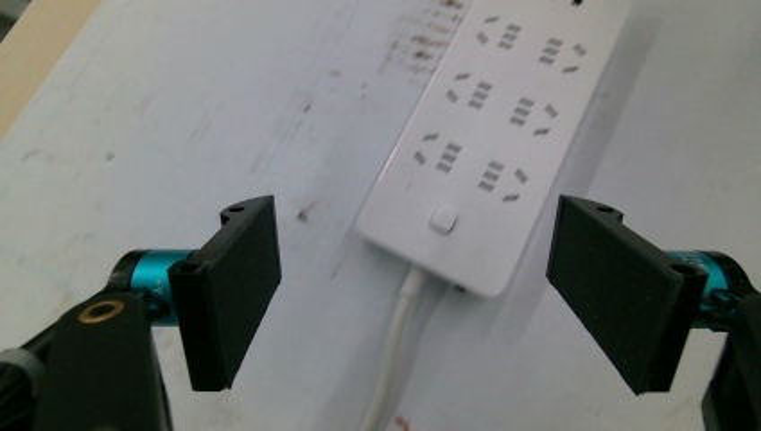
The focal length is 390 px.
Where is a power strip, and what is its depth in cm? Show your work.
Position in the image: (458, 194)
Opposite edges: (426, 89), (565, 153)
Span in the image = sqrt((565 - 426)**2 + (153 - 89)**2) = 153 px
Real span ~ 8.5 cm
Depth = focal length * real span / span in the image = 390 * 8.5 / 153 = 21.7 cm
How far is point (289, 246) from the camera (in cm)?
24.6
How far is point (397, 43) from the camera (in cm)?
27.1
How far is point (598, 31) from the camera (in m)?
0.224
